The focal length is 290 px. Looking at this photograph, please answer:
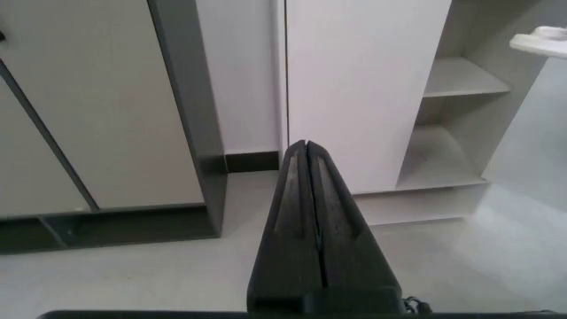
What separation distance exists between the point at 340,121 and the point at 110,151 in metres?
0.441

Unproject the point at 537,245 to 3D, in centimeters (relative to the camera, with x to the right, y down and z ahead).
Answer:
(63.2, 20.6, 71.1)

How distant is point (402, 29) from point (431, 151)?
42.1 cm

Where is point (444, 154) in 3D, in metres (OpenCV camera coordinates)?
(0.422, -0.022, 0.752)

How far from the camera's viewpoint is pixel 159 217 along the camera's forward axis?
2.487ft

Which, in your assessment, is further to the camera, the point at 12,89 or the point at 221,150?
the point at 221,150

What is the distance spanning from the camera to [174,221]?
29.54 inches

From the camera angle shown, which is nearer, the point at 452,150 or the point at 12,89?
the point at 12,89

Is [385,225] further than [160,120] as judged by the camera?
Yes

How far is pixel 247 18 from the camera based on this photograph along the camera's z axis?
673mm

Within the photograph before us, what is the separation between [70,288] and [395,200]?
2.686ft

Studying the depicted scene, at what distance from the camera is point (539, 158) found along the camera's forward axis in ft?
1.916

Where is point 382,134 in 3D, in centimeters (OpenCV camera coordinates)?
(19.4, -5.6, 56.5)

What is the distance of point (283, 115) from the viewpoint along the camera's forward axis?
1.750 feet

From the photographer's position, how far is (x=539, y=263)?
678 mm

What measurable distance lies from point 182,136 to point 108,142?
13.7cm

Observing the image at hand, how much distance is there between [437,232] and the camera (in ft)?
2.445

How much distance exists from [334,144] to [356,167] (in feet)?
0.270

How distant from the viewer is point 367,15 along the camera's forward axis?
426 millimetres

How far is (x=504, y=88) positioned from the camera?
596mm

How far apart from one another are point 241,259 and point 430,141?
59.5 cm
